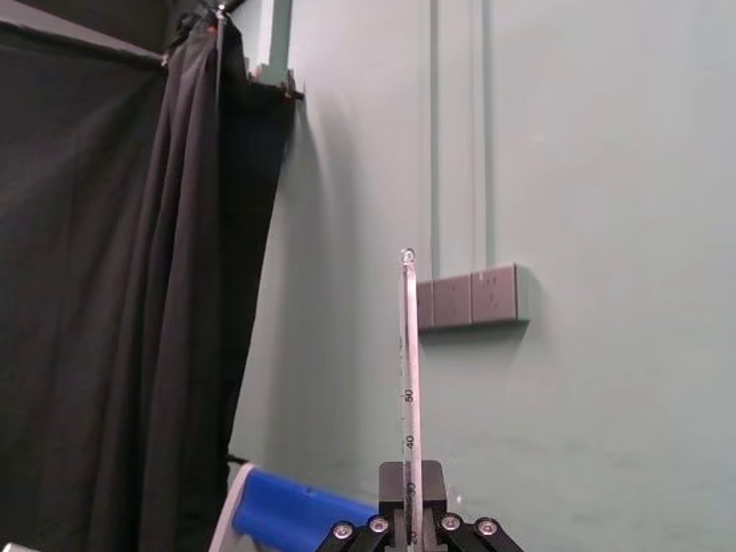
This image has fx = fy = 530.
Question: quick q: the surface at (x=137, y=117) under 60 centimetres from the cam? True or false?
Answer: False

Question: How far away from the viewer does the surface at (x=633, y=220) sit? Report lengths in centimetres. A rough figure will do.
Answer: 71 centimetres

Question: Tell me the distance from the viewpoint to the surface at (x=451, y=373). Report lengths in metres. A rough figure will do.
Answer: 0.92 metres

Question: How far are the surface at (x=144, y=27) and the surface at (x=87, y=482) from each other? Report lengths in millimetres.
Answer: 2324 millimetres

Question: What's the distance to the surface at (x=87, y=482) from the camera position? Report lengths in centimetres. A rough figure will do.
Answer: 110 centimetres

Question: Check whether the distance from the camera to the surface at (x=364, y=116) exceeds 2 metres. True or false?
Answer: False

